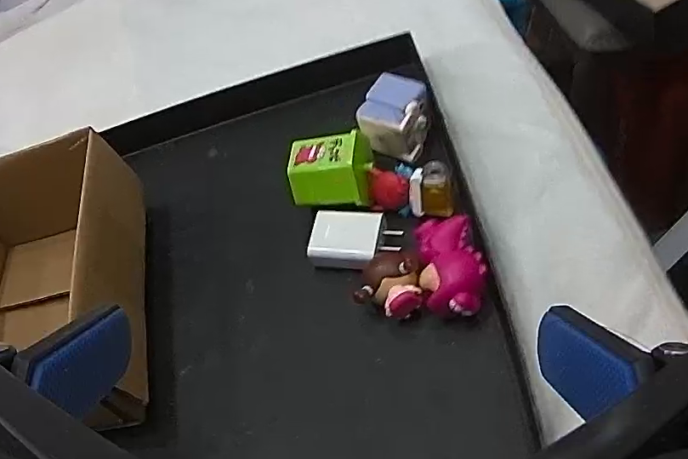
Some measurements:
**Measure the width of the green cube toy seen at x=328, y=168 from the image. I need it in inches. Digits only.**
2.2

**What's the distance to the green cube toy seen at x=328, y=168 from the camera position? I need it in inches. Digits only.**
16.0

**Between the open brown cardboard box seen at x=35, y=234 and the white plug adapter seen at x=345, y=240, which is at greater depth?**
open brown cardboard box

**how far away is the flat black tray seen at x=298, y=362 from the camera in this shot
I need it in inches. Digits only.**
14.7

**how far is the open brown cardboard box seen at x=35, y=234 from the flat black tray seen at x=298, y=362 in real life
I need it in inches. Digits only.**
10.2

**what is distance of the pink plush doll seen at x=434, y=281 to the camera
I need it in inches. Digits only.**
13.9

